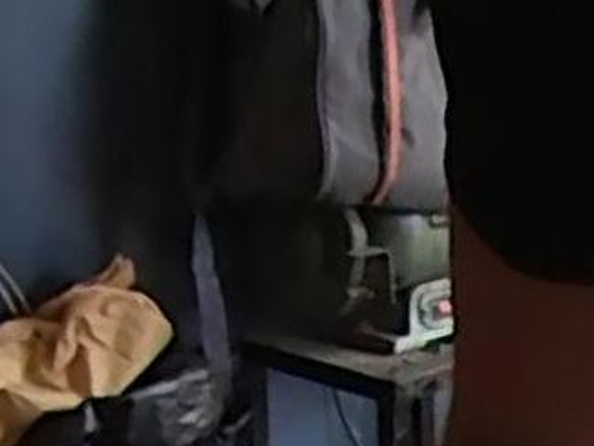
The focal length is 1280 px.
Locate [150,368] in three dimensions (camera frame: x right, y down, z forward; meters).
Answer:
(-0.147, 0.146, 1.272)

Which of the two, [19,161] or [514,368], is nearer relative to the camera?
[514,368]

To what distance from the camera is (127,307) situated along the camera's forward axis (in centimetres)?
126.1

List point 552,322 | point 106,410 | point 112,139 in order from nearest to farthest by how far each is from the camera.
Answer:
point 552,322 → point 106,410 → point 112,139

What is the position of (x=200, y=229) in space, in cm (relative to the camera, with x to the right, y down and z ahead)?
(-10.1, 0.7, 132.3)

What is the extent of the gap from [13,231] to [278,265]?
0.954 feet

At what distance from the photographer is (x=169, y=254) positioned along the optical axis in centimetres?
132.0

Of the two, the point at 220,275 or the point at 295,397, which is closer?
the point at 220,275

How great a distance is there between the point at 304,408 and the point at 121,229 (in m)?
0.352

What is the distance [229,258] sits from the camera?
132.3 cm

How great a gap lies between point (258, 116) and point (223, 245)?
5.47 inches

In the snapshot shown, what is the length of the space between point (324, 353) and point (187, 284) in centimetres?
16.0

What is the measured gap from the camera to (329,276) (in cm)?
133.3

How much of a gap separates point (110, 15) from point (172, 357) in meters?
0.354

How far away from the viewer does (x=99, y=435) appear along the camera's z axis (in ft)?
3.824

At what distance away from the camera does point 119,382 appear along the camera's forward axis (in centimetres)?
123.4

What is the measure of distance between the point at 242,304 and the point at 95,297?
0.164 m

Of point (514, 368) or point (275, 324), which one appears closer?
point (514, 368)

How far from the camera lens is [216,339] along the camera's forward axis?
4.301 feet

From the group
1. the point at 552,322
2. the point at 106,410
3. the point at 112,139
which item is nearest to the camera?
the point at 552,322

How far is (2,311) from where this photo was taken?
1.259 m

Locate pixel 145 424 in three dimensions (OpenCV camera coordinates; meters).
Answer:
(-0.144, 0.191, 1.201)

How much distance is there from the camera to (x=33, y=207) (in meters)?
1.406
